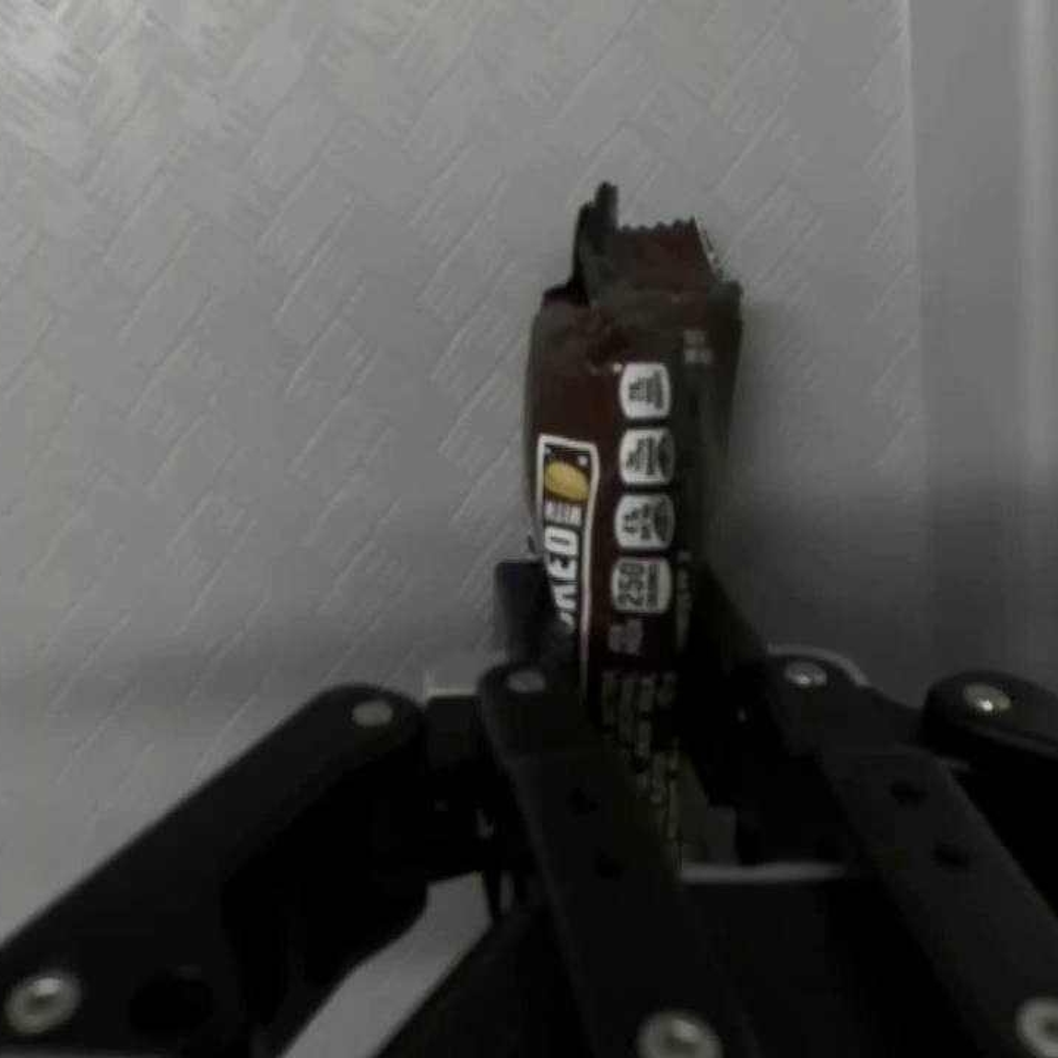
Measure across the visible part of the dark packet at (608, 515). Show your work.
Actual size ~ 2.2 cm
Edge pixels: (531, 507), (705, 527)
Apparent size = sqrt((705 - 531)**2 + (527 - 507)**2) = 175 px
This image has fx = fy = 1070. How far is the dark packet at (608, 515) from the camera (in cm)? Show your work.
Distance = focal length * actual size / apparent size = 1070 * 2.2 / 175 = 13.5 cm
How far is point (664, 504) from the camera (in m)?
0.134
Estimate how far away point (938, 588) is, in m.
0.176
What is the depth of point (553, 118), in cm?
16.0
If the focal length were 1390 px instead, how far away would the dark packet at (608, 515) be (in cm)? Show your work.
Distance = focal length * actual size / apparent size = 1390 * 2.2 / 175 = 17.5 cm
